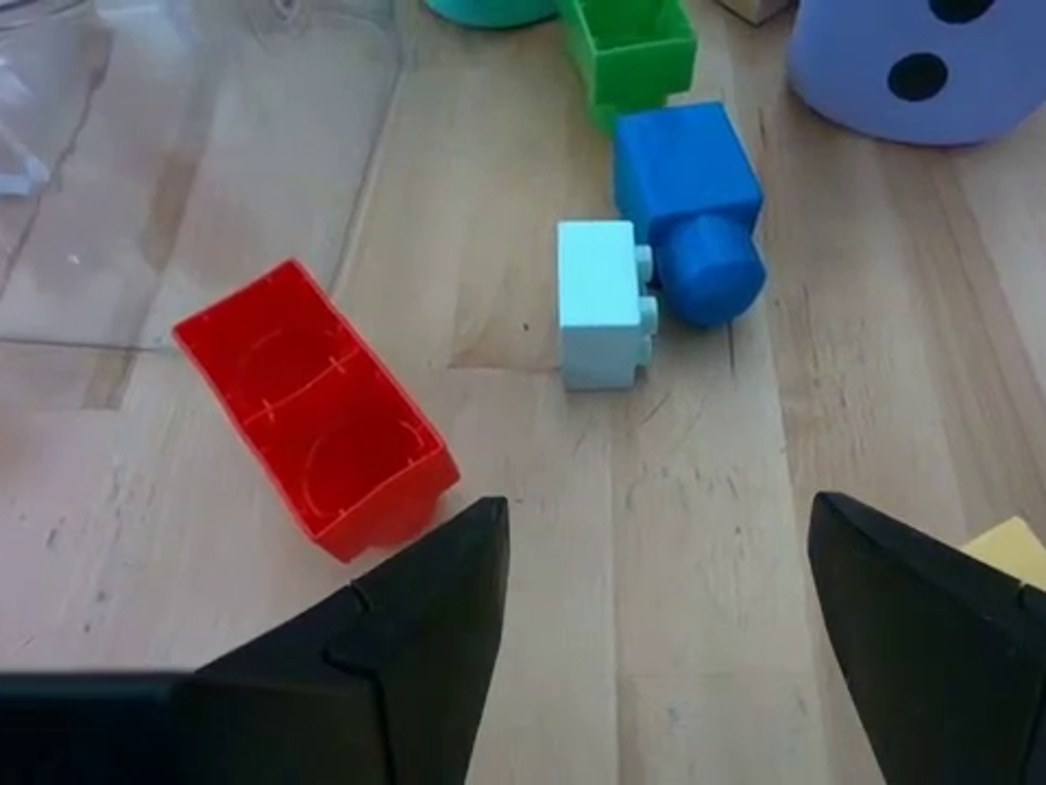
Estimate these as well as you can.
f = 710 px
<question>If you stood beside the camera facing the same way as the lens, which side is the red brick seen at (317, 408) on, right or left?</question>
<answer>left</answer>
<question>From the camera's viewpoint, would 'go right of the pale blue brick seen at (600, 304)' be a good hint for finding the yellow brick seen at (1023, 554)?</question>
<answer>yes</answer>
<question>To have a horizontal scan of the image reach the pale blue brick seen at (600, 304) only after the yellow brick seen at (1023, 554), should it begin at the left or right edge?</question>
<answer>right</answer>
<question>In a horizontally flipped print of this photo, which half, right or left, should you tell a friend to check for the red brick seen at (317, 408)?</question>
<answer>right</answer>
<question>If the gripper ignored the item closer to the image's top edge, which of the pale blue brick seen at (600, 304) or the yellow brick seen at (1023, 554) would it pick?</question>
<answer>the yellow brick</answer>
